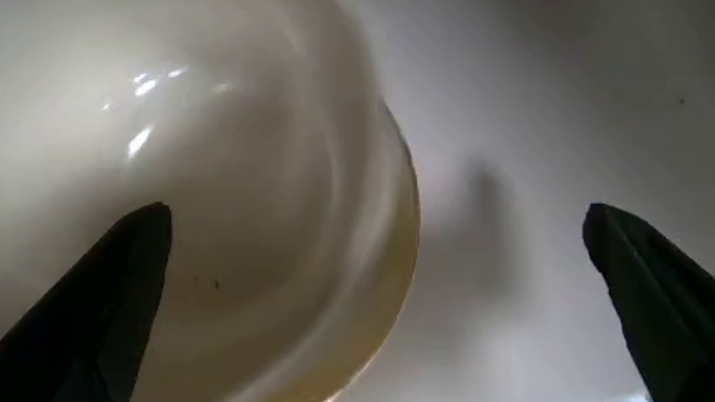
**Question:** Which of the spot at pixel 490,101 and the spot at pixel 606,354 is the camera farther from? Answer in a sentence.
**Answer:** The farther one is the spot at pixel 490,101.

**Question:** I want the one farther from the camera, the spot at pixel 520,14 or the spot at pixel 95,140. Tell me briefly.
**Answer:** Looks like the spot at pixel 520,14.

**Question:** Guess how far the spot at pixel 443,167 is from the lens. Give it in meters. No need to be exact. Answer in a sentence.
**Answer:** It's 0.20 m away.

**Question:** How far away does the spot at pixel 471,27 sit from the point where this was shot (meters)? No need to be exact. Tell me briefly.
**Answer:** Close to 0.21 m.

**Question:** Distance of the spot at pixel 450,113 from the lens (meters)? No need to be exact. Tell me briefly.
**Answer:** Estimated at 0.21 m.

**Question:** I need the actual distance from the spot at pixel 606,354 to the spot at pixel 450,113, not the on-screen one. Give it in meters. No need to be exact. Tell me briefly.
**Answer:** Close to 0.10 m.

